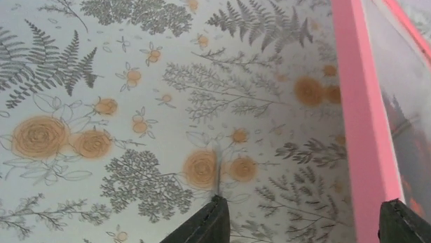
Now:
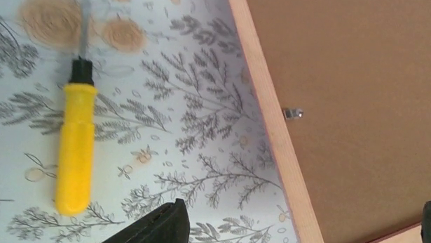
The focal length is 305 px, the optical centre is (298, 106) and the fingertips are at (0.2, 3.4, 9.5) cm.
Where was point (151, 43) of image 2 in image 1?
[261, 171]
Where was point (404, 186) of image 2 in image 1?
out of view
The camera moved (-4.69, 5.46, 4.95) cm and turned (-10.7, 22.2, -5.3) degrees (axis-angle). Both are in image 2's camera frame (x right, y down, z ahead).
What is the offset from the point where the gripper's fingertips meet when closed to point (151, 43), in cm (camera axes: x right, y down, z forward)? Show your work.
Same point in image 1: (261, 171)
Lens distortion: small
Without the rotation = (261, 171) rotated by (10.7, -22.2, 5.3) degrees = (126, 107)
Disparity in y = 107 - 43 = 64 px
Pixels from centre = 107 - 106 = 1 px
Depth = (focal length * move down - pixels from centre * move ahead) / disparity = (305 * 5.46 - 1 * 4.95) / 64 = (1665.3 - 4.95) / 64 = 1660.35 / 64 = 25.9 cm
Right of the camera ~ -12.7 cm
Down from the camera ~ -5.5 cm
Offset = (right, down, depth) - fingertips = (-12.7, -5.5, 25.9) - (0.2, 3.4, 9.5) = (-12.9, -8.9, 16.4) cm
Between the fingers? no
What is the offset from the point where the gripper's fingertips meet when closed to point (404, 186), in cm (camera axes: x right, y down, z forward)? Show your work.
Same point in image 1: out of view, so can't triangulate
Depth by eye ~ 23.3 cm
Right of the camera = (x - centre x) * depth / focal length = (404 - 298) * 23.3 / 305 = 8.1 cm
Down from the camera = (y - centre y) * depth / focal length = (186 - 106) * 23.3 / 305 = 6.1 cm
Offset = (right, down, depth) - fingertips = (8.1, 6.1, 23.3) - (0.2, 3.4, 9.5) = (7.9, 2.7, 13.8) cm
Between the fingers? no
